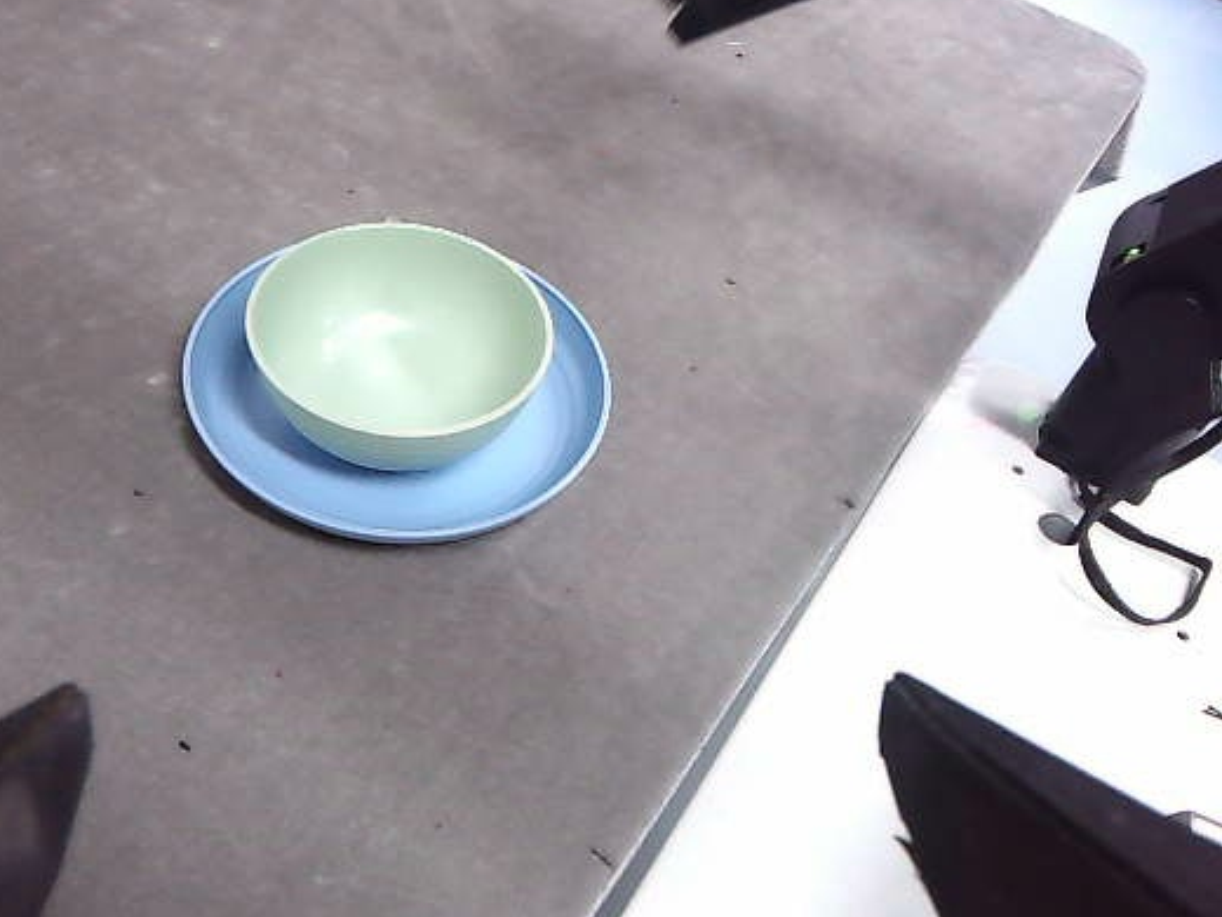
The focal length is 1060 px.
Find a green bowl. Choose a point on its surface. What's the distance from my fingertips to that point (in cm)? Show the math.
Where the fingertips would meet: pixel (498, 708), depth: about 12.3 cm
Green bowl: pixel (403, 339), depth: about 53.0 cm
Forward = object depth - fingertip depth = 53.0 - 12.3 = 40.7 cm
Right of the fingertips: about -4.4 cm
Down from the fingertips: about -8.6 cm
Distance = sqrt(forward^2 + right^2 + down^2) = sqrt(40.7^2 + (-4.4)^2 + (-8.6)^2) = 41.8 cm
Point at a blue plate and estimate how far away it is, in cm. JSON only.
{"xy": [511, 476], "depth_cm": 49.2}
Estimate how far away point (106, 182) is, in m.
0.61
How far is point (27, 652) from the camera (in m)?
0.41
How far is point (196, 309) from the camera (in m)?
0.55
